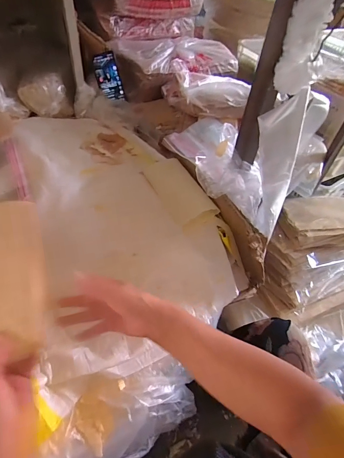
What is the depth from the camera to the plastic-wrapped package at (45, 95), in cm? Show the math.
Edge pixels: (17, 95), (67, 95)
True size across the line of sight ≈ 15.2 cm
Apparent size = 67 − 17 = 50 px
Focal length ≈ 290 px
Depth = focal length × true size ÷ apparent size = 290 × 15.2 ÷ 50 = 88.2 cm
